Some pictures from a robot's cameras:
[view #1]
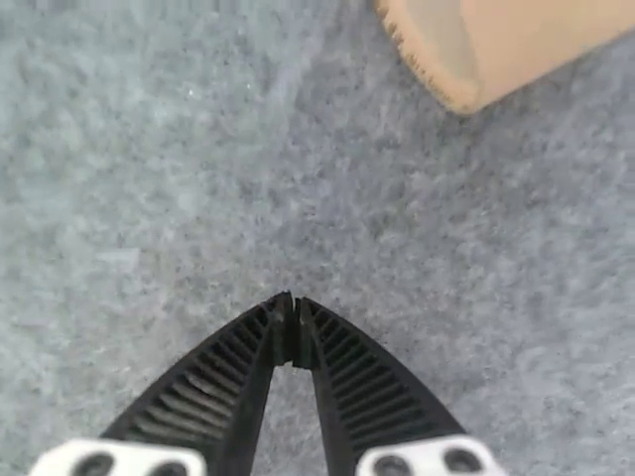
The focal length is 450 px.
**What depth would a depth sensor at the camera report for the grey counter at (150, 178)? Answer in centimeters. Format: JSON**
{"estimate_cm": 12.0}

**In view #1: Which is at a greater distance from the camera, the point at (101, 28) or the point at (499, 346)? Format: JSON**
{"estimate": "point at (499, 346)"}

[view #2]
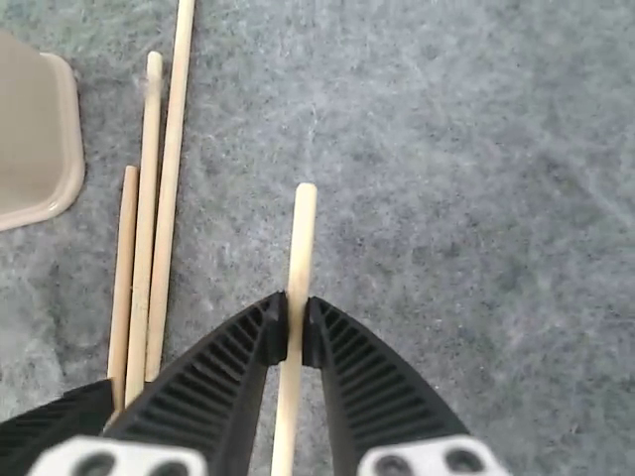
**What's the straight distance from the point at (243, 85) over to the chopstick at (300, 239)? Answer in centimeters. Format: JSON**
{"estimate_cm": 7.5}

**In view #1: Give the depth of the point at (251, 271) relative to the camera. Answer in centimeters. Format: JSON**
{"estimate_cm": 12.8}

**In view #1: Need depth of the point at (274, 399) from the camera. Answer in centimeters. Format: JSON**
{"estimate_cm": 13.6}

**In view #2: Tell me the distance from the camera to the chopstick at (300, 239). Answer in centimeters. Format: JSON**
{"estimate_cm": 13.3}

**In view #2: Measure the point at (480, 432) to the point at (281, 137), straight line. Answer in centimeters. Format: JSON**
{"estimate_cm": 11.9}

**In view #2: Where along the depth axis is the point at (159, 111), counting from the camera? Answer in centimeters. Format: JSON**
{"estimate_cm": 17.6}

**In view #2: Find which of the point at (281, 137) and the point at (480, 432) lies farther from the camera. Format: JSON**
{"estimate": "point at (281, 137)"}

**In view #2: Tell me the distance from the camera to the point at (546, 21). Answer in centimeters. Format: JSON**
{"estimate_cm": 15.2}

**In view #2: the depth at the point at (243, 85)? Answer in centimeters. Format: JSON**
{"estimate_cm": 17.2}

